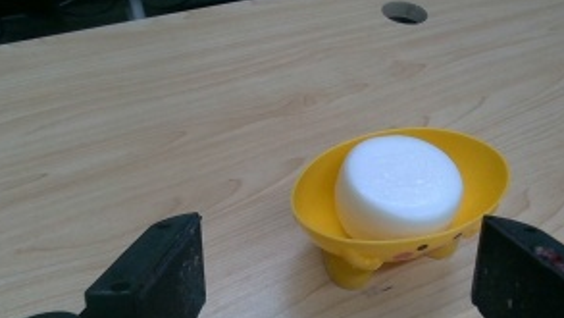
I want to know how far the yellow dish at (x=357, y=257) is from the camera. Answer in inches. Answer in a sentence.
Measured from the camera, the yellow dish at (x=357, y=257) is 8.2 in away.

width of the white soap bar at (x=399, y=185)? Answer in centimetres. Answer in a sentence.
The white soap bar at (x=399, y=185) is roughly 6.4 cm across.

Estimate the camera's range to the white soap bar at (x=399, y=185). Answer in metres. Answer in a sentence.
In camera coordinates, the white soap bar at (x=399, y=185) has a depth of 0.210 m.

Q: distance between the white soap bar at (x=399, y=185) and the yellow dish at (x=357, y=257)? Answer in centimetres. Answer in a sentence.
The direct distance between the white soap bar at (x=399, y=185) and the yellow dish at (x=357, y=257) works out to 4.2 cm.

